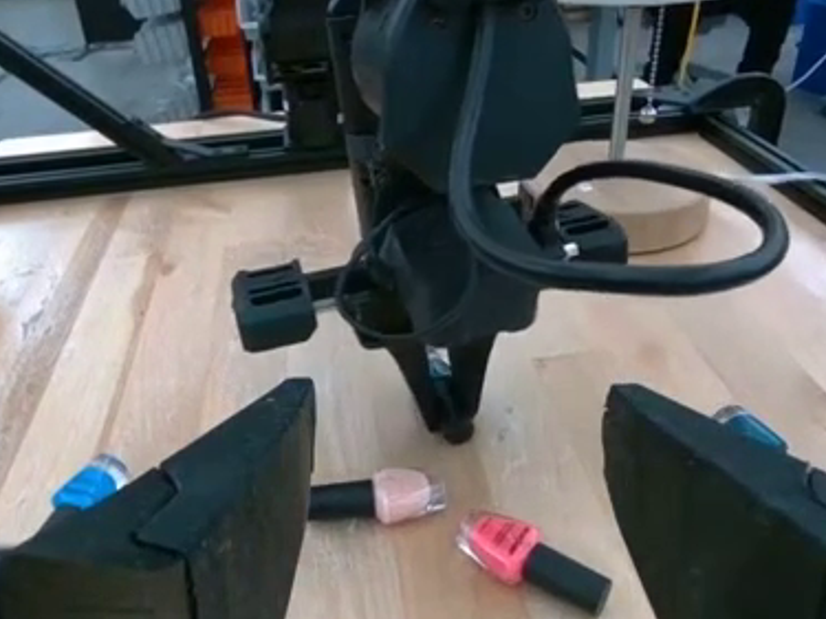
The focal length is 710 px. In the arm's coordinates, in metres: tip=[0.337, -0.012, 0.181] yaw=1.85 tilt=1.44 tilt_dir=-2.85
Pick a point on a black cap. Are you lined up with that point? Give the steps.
Black cap: at (553, 571)
Going straight down, the gripper lands: below the image
Error right in the image ≈ 0.041 m
Error up in the image ≈ 0.103 m
Image right, in the arm's axes = (cos(yaw), sin(yaw)) = (cos(1.85), sin(1.85)) = (-0.276, 0.961)
Image up, in the arm's axes = (-sin(yaw), cos(yaw)) = (-0.961, -0.276)
Move = error right · image right + error up · image up = 0.041 · (-0.276, 0.961) + 0.103 · (-0.961, -0.276) = (-0.110, 0.011) m
Goal = tip + move = (0.337, -0.012) + (-0.110, 0.011) = (0.227, -0.001) m
Length of the move = √((-0.110)² + 0.011²) = 0.111 m
Lined up (within 0.02 m)? 0.111 ≥ 0.02, so no
